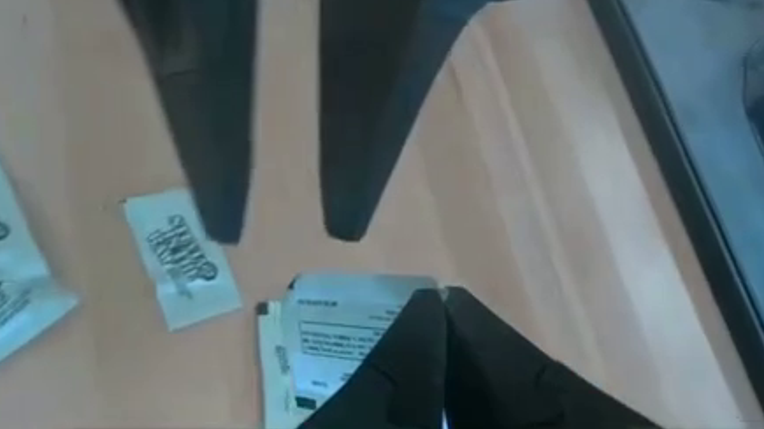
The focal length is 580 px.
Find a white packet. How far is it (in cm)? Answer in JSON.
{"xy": [181, 255], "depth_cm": 25.4}
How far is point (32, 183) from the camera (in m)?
0.23
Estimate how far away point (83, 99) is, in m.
0.26
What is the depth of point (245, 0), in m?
0.10
